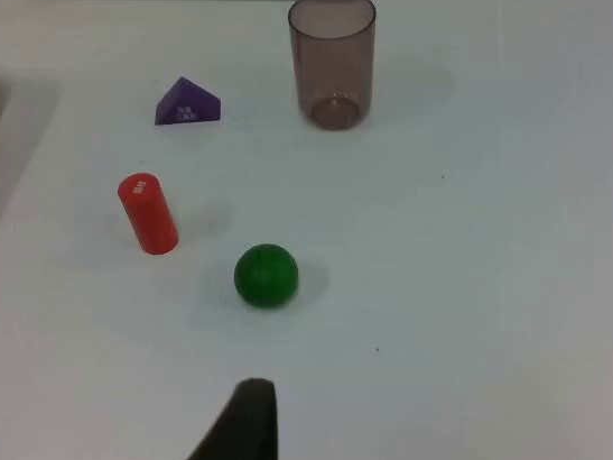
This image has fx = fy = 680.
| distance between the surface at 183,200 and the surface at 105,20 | 30 cm |
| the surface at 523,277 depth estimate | 47 cm |
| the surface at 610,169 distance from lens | 54 cm |
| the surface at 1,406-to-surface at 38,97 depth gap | 22 cm |
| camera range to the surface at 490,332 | 44 cm |
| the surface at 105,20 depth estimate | 74 cm |
